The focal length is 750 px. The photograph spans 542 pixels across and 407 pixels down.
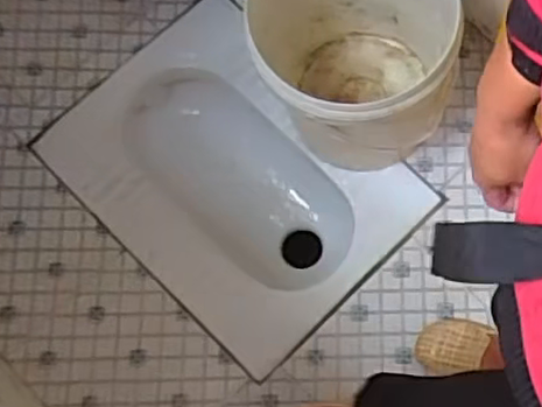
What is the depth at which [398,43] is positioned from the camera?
49.57 inches

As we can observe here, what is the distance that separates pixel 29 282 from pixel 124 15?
18.27 inches

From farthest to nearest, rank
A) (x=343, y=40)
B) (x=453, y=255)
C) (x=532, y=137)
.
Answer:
(x=343, y=40)
(x=532, y=137)
(x=453, y=255)

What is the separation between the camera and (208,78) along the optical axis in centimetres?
133.9

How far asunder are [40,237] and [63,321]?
139 mm

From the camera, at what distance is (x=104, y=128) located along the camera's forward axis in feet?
4.422

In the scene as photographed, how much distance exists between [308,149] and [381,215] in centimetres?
16.1

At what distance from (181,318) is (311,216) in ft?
0.983

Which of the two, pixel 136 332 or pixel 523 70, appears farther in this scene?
pixel 136 332

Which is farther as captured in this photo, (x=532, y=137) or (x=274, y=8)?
(x=274, y=8)

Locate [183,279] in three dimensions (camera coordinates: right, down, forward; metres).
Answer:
(-0.134, 0.120, 1.224)

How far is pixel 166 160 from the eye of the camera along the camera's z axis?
138.5 cm

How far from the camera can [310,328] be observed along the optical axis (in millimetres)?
1173

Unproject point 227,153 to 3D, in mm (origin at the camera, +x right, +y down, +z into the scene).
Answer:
(-73, -89, 1385)

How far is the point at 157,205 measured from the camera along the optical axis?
129.1 cm

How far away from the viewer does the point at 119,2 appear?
52.68 inches

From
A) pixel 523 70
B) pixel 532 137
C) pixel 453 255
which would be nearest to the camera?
pixel 453 255

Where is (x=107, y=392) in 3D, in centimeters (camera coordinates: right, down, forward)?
(-24.1, 28.5, 118.6)

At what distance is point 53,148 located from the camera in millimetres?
1328

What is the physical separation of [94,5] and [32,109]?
0.663 ft

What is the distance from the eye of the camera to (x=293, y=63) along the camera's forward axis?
4.188 ft

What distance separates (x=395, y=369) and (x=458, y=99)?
18.19 inches

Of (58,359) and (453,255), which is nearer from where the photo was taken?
(453,255)
